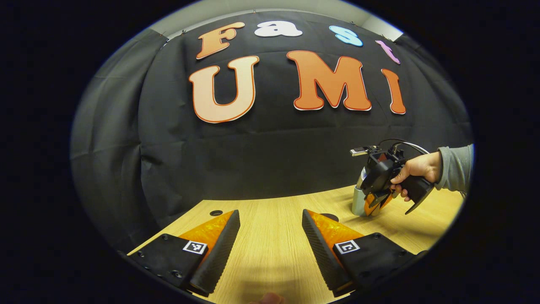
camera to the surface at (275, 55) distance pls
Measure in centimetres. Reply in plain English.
Close to 43 cm.
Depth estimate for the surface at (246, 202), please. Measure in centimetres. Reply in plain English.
Its depth is about 61 cm.
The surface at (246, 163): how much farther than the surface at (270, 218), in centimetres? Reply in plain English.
It's 8 cm farther away.
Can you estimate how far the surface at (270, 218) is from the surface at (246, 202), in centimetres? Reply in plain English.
About 17 cm.
